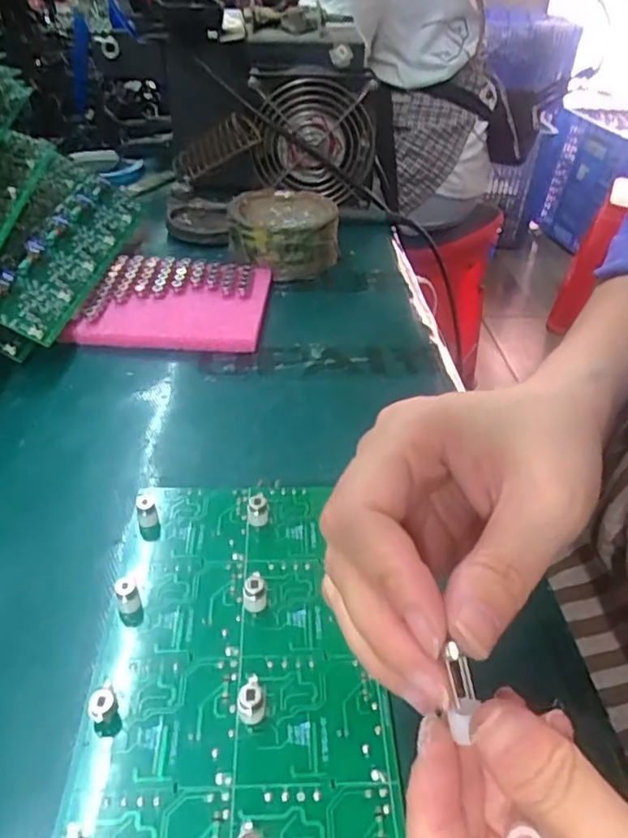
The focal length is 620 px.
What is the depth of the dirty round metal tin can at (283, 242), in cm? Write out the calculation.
Edge pixels: (229, 235), (338, 235)
Real size ≈ 9.1 cm
Apparent size = 338 - 229 = 109 px
Distance from the camera = focal length * real size / apparent size = 620 * 9.1 / 109 = 51.8 cm
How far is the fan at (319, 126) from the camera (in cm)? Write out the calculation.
Edge pixels: (332, 77), (332, 200)
Real size ≈ 11.5 cm
Apparent size = 200 - 77 = 123 px
Distance from the camera = focal length * real size / apparent size = 620 * 11.5 / 123 = 58.0 cm
